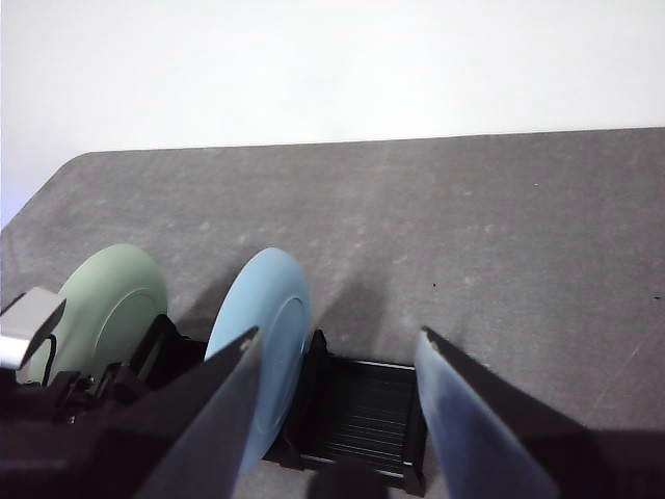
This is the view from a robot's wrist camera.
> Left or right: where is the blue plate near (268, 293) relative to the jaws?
left
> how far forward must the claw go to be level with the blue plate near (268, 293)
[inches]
8.4 inches
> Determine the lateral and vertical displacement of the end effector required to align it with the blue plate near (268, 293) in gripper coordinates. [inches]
left: 2.2 inches, down: 3.7 inches
